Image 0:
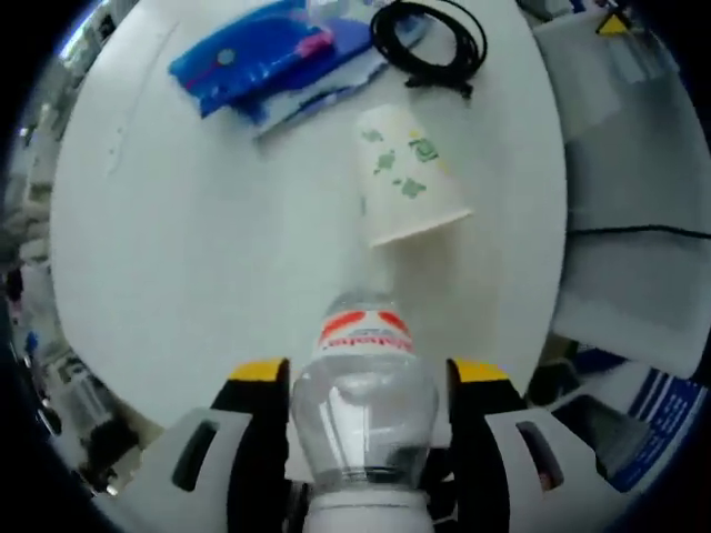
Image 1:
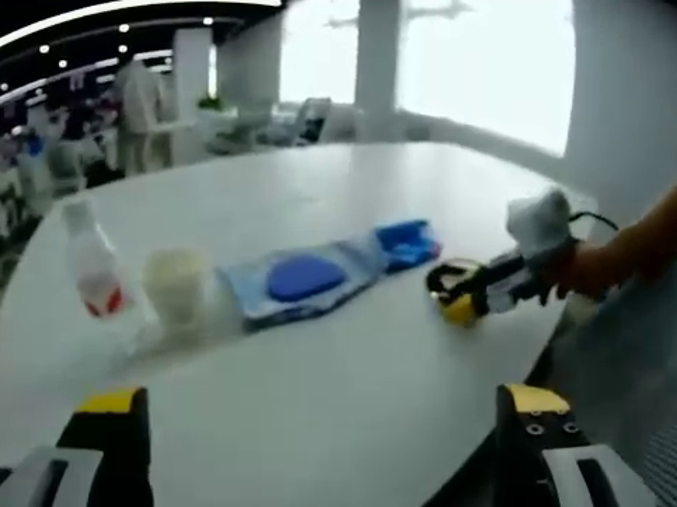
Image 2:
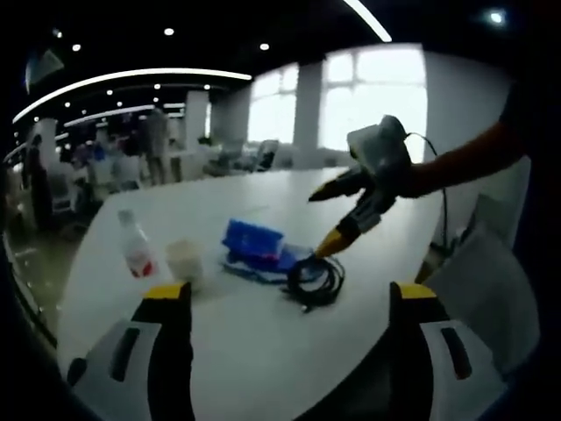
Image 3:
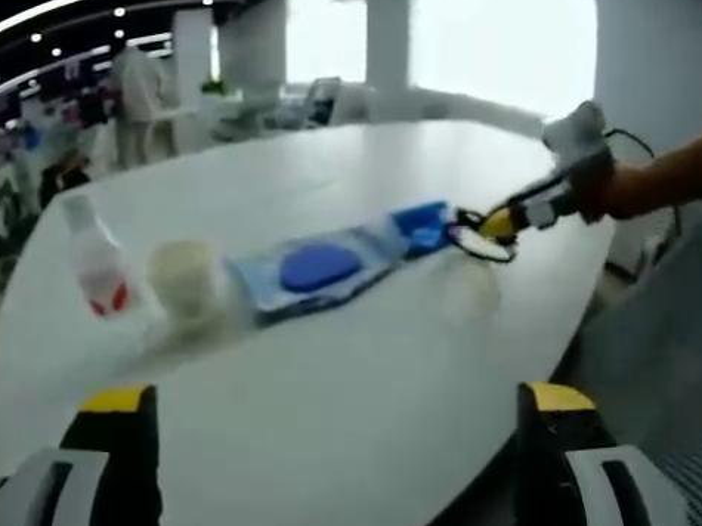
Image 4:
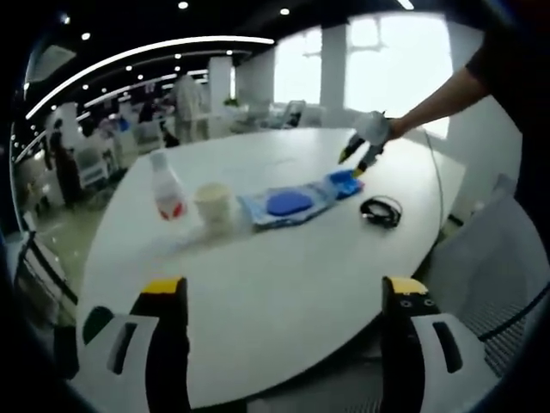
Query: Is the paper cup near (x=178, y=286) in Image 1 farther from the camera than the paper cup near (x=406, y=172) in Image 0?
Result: yes
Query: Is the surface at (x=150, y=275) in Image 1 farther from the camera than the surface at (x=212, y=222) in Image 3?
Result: no
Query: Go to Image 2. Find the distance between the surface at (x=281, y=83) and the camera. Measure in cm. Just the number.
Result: 342.2
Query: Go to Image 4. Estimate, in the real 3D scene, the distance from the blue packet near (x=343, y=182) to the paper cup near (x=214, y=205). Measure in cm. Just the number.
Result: 35.7
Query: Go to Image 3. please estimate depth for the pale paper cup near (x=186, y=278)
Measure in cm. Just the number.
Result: 25.8
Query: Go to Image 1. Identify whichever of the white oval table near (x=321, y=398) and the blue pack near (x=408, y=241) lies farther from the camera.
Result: blue pack
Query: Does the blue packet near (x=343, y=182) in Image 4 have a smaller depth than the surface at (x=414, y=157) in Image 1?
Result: yes
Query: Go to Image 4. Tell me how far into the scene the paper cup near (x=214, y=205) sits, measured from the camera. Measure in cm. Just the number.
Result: 29.1
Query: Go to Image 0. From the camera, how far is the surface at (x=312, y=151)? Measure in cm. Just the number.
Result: 17.3
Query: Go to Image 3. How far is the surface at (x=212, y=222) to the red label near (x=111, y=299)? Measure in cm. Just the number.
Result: 31.6
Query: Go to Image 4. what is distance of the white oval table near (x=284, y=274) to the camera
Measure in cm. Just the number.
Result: 26.1
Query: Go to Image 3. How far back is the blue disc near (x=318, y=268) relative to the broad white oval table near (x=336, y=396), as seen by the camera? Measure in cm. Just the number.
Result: 13.7
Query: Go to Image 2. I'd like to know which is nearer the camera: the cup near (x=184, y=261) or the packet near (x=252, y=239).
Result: cup
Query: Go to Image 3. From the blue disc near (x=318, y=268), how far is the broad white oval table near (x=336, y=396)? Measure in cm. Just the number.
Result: 17.6
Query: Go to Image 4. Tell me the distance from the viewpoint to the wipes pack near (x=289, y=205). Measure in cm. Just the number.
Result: 40.3
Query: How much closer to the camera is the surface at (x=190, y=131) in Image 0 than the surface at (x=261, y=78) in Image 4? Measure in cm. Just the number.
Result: 413.8
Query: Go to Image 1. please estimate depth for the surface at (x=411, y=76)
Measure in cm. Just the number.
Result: 254.7
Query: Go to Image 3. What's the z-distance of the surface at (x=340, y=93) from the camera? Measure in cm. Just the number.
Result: 231.7
